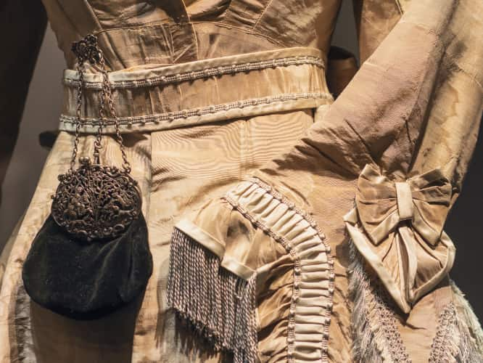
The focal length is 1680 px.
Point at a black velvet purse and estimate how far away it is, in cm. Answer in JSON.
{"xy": [90, 227], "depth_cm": 159.8}
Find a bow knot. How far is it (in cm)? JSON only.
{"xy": [402, 231], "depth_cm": 155.5}
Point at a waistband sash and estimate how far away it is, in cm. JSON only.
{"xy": [201, 91], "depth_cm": 163.5}
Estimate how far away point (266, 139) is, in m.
1.613
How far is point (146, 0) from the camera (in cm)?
166.1
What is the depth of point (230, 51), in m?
1.646
